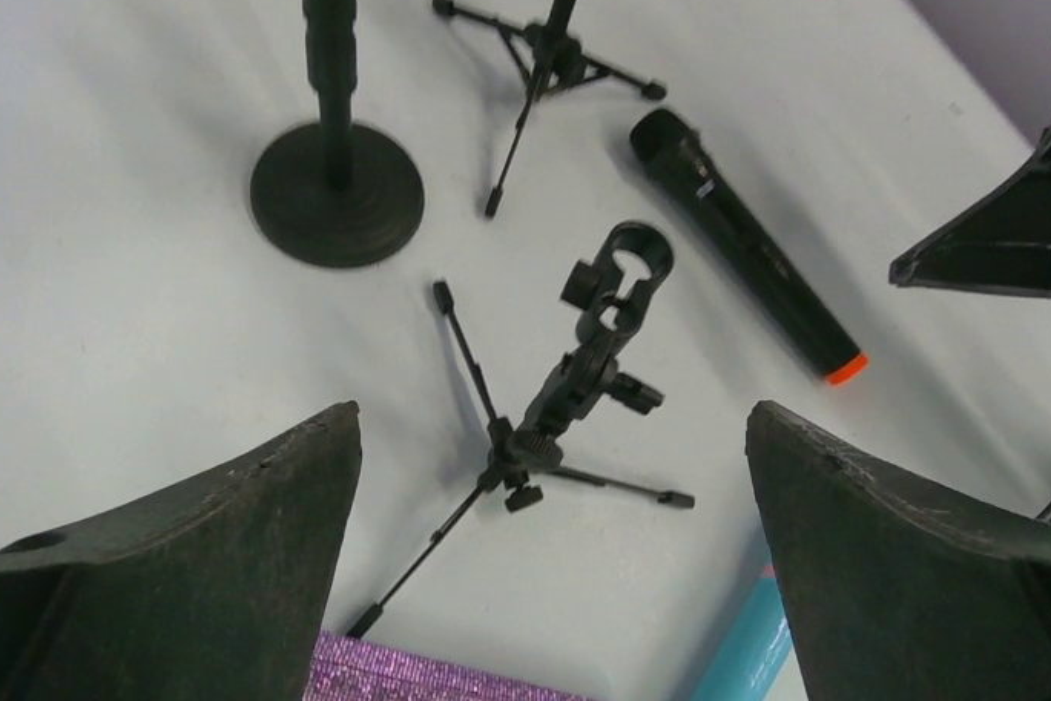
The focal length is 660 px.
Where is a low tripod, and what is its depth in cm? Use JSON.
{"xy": [525, 454], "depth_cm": 26.4}
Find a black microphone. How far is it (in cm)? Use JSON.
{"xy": [666, 140], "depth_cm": 48.0}
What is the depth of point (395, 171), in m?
0.445
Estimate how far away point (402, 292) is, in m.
0.428
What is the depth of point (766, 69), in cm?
59.9
